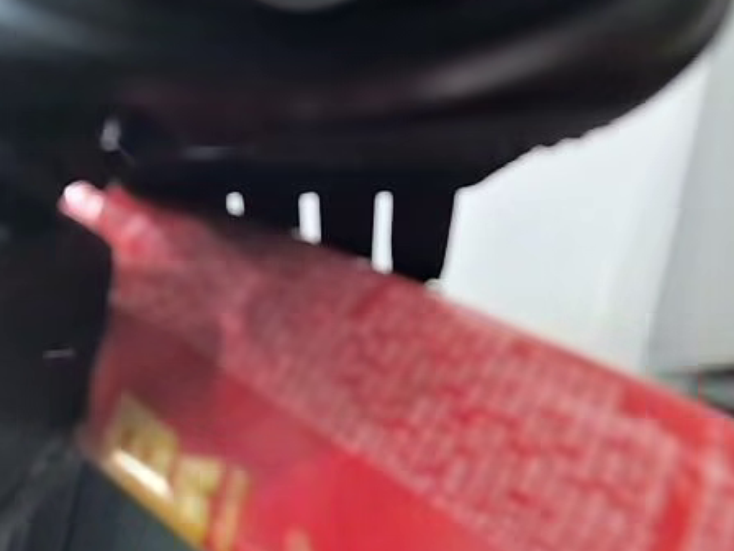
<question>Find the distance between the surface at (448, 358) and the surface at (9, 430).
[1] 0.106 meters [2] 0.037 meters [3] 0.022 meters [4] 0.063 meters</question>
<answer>[4]</answer>
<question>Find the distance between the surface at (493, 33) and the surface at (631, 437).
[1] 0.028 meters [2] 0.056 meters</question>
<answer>[2]</answer>
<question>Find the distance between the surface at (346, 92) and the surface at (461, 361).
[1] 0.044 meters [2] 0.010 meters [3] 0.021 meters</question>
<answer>[1]</answer>
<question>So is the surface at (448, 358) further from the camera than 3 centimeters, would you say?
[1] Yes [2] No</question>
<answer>[1]</answer>
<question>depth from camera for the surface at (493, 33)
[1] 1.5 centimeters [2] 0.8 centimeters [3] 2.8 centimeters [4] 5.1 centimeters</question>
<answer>[4]</answer>
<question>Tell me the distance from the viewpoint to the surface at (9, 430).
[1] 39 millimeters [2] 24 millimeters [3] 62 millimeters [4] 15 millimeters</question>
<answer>[3]</answer>
